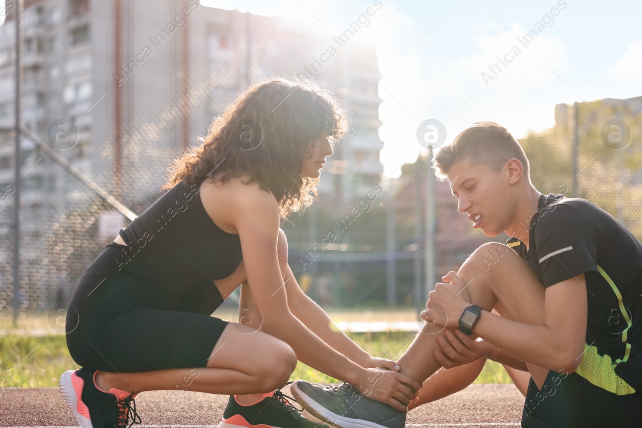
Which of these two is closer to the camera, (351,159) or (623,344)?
(623,344)

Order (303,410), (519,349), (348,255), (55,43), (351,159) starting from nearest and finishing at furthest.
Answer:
1. (519,349)
2. (303,410)
3. (348,255)
4. (55,43)
5. (351,159)

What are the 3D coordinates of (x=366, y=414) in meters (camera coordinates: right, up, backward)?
(0.16, -0.69, -2.15)

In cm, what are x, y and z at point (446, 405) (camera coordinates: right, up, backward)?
(65, -100, -326)

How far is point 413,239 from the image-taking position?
19.6m

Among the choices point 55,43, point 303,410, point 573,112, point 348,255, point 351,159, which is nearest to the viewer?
point 303,410

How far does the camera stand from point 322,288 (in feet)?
49.9

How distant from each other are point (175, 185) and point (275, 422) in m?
0.92

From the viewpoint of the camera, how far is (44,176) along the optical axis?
8301mm

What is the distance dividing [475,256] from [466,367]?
20.3 inches

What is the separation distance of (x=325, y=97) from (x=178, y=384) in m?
1.13

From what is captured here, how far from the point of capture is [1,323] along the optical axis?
6.35 m

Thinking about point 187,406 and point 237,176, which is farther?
point 187,406

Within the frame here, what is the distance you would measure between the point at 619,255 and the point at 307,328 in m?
1.05

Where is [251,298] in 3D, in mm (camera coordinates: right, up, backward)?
(-254, -311, -2331)

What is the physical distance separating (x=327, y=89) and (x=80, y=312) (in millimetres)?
1279

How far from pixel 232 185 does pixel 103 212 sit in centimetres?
543

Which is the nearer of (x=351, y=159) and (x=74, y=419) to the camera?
(x=74, y=419)

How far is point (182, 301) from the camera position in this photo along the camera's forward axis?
2232mm

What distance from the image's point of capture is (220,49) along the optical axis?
10414 millimetres

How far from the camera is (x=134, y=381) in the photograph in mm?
2087

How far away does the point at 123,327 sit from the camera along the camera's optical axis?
202 centimetres

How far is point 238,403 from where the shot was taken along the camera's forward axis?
2.31 meters
